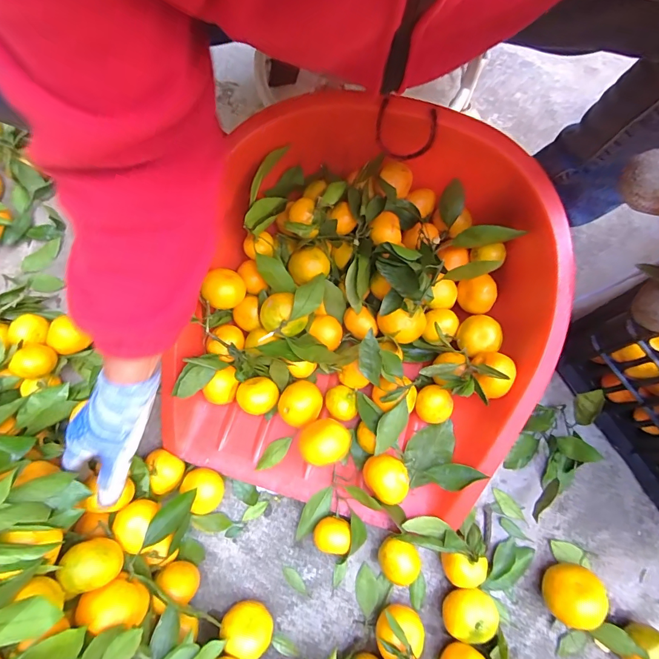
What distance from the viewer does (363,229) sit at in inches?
20.10

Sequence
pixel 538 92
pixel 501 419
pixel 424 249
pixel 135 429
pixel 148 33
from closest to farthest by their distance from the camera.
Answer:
pixel 148 33 < pixel 135 429 < pixel 501 419 < pixel 424 249 < pixel 538 92

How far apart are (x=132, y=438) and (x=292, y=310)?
222 mm

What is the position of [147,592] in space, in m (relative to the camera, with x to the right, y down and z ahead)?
(-0.201, 0.291, 0.440)

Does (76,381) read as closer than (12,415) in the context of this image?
No

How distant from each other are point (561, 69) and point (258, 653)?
1.000m

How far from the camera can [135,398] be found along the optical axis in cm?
37.8

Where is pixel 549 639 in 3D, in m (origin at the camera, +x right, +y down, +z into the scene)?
(0.266, 0.375, 0.481)

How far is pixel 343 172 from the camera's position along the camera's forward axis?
1.876ft

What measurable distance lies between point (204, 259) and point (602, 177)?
0.399 m

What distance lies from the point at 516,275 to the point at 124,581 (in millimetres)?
576

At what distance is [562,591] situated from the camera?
462mm

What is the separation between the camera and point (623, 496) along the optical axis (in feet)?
1.714

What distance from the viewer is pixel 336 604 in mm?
493

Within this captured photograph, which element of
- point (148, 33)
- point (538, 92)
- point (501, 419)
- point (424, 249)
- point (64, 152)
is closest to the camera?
point (148, 33)

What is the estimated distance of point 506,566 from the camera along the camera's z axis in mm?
493

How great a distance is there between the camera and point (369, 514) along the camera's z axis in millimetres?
500

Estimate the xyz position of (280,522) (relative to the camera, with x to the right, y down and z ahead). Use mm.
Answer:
(-64, 250, 517)

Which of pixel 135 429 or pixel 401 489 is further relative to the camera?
pixel 401 489

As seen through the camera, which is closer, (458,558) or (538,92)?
(458,558)

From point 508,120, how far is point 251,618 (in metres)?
0.834

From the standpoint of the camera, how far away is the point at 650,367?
1.422 feet

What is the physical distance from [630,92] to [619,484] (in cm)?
46.3
